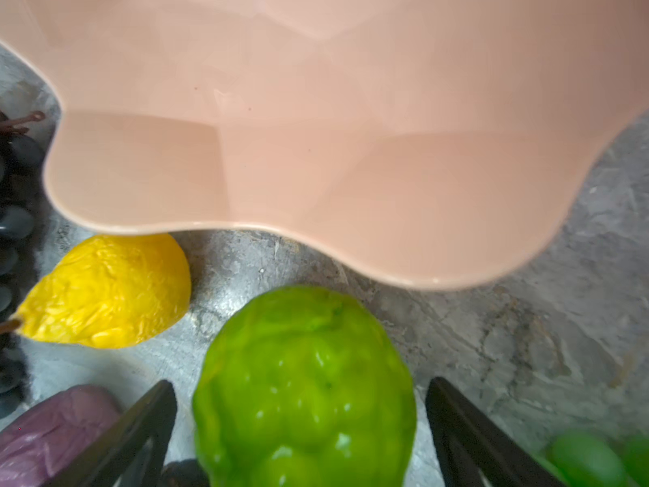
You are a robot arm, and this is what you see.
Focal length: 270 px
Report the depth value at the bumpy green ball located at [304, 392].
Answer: approx. 0.069 metres
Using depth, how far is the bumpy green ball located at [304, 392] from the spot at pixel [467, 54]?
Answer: approx. 0.108 metres
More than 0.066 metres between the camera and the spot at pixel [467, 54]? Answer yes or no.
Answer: yes
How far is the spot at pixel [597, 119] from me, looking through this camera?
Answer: approx. 0.069 metres
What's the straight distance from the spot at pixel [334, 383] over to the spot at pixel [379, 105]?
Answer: approx. 0.085 metres
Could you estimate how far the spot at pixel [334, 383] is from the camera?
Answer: approx. 0.070 metres
